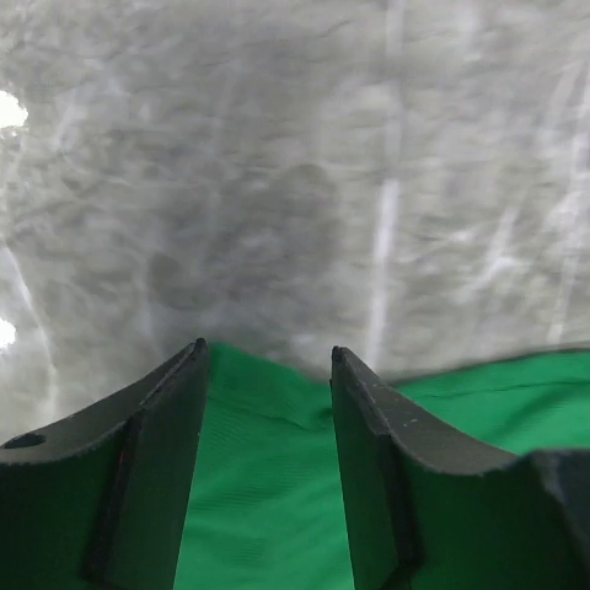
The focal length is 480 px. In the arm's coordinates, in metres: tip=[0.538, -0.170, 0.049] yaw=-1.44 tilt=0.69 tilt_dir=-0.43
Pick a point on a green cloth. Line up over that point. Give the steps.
Green cloth: pixel (266, 527)
Where the gripper would land: (238, 323)
Error right in the picture: about 0.009 m
Error up in the picture: about -0.093 m
Picture right, in the arm's axes = (cos(yaw), sin(yaw)) = (cos(-1.44), sin(-1.44)) = (0.130, -0.991)
Picture up, in the arm's axes = (-sin(yaw), cos(yaw)) = (0.991, 0.130)
Move = error right * picture right + error up * picture up = 0.009 * (0.130, -0.991) + (-0.093) * (0.991, 0.130) = (-0.091, -0.021) m
Goal = tip + move = (0.538, -0.170) + (-0.091, -0.021) = (0.447, -0.191) m
Distance to move = sqrt((-0.091)^2 + (-0.021)^2) = 0.093 m
Lined up before moving (within 0.02 m)? 0.093 >= 0.02, so no
